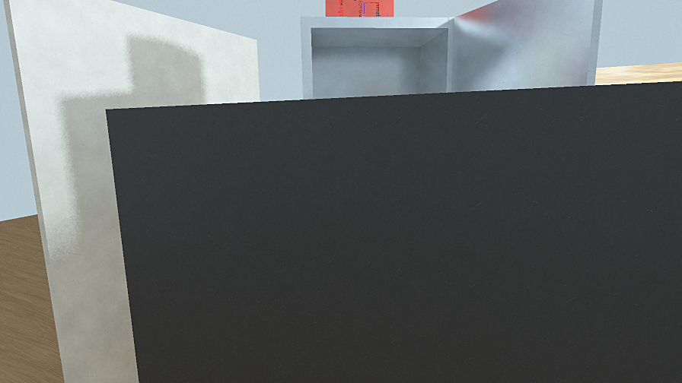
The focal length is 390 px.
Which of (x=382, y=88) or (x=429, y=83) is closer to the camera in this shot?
(x=429, y=83)

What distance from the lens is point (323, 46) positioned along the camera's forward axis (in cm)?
80.4

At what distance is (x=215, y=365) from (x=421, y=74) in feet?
2.197

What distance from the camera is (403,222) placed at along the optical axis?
0.400 meters

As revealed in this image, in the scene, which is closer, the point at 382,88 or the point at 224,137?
the point at 224,137

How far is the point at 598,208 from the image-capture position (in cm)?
31.9

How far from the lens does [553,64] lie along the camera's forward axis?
0.489 m

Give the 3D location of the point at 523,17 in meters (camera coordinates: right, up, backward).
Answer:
(0.248, 0.236, -0.526)

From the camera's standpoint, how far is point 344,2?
0.700 m

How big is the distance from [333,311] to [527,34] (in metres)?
0.445

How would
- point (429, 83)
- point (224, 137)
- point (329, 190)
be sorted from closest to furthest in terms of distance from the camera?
1. point (329, 190)
2. point (224, 137)
3. point (429, 83)

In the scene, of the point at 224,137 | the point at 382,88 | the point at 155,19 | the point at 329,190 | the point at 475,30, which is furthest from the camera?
the point at 155,19

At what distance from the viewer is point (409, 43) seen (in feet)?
2.585

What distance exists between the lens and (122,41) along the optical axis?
87.6 cm

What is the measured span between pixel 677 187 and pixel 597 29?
0.240 m

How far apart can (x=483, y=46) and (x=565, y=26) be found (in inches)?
5.50

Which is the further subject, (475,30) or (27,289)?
(27,289)

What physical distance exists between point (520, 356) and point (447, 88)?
1.504 ft

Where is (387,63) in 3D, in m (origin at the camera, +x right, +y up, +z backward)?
(0.099, 0.272, -0.821)

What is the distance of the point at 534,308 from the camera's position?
1.165 ft

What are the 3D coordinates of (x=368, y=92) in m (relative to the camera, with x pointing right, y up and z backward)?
(0.059, 0.213, -0.828)

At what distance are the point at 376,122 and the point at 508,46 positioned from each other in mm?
291

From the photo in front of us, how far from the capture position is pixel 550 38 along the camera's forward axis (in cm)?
49.0
